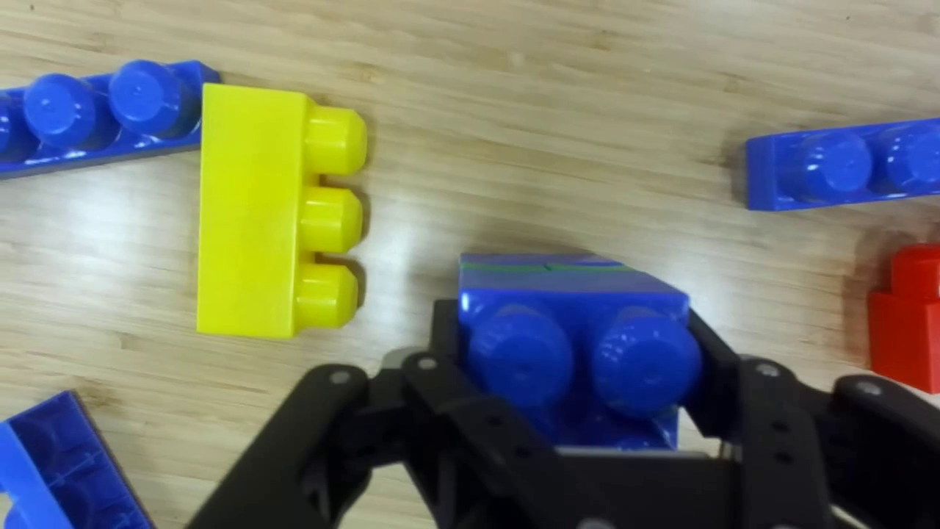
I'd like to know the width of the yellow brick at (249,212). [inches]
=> roughly 2.5 in
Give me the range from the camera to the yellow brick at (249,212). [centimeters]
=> roughly 21.1 cm
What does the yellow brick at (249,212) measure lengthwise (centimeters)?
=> roughly 9.6 cm
